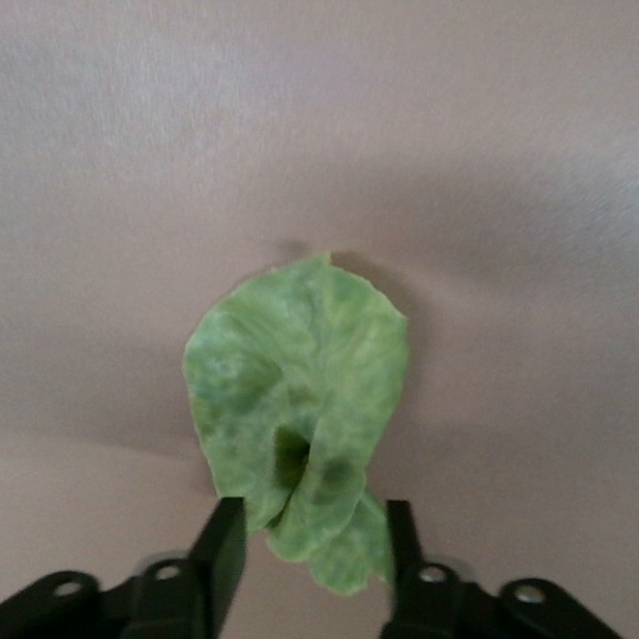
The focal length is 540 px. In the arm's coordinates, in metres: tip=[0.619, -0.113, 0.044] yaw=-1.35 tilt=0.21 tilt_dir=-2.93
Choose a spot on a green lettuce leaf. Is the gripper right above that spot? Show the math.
Green lettuce leaf: at (297, 359)
Spot straight below the gripper: (316, 510)
Gap right in the image ~ -0.004 m
Gap up in the image ~ 0.049 m
Image right, in the arm's axes = (cos(yaw), sin(yaw)) = (cos(-1.35), sin(-1.35)) = (0.219, -0.976)
Image up, in the arm's axes = (-sin(yaw), cos(yaw)) = (0.976, 0.219)
Move = gap right * image right + gap up * image up = -0.004 * (0.219, -0.976) + 0.049 * (0.976, 0.219) = (0.047, 0.015) m
Goal = tip + move = (0.619, -0.113) + (0.047, 0.015) = (0.666, -0.098) m
Distance to move = sqrt(0.047**2 + 0.015**2) = 0.049 m
Lined up (within 0.02 m)? 0.049 >= 0.02, so no
